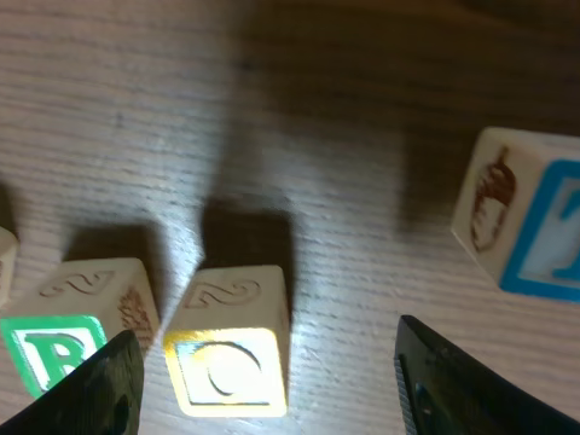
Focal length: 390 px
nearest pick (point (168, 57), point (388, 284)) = point (168, 57)
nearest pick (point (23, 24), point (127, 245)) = point (23, 24)
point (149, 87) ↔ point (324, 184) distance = 5 cm
